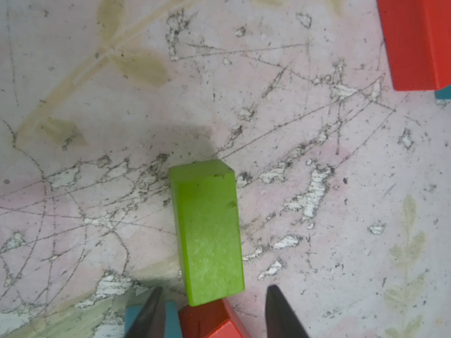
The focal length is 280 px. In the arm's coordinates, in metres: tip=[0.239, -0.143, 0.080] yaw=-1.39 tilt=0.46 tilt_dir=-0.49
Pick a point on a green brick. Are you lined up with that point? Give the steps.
Green brick: at (207, 232)
Where the gripper would land: (192, 249)
Gap right in the picture ≈ 0.007 m
Gap up in the picture ≈ 0.007 m
Picture right, in the arm's axes = (cos(yaw), sin(yaw)) = (cos(-1.39), sin(-1.39)) = (0.180, -0.984)
Picture up, in the arm's axes = (-sin(yaw), cos(yaw)) = (0.984, 0.180)
Move = gap right * picture right + gap up * picture up = 0.007 * (0.180, -0.984) + 0.007 * (0.984, 0.180) = (0.008, -0.006) m
Goal = tip + move = (0.239, -0.143) + (0.008, -0.006) = (0.247, -0.149) m
Distance to move = sqrt(0.008^2 + (-0.006)^2) = 0.010 m
Lined up (within 0.02 m)? 0.010 < 0.02, so yes
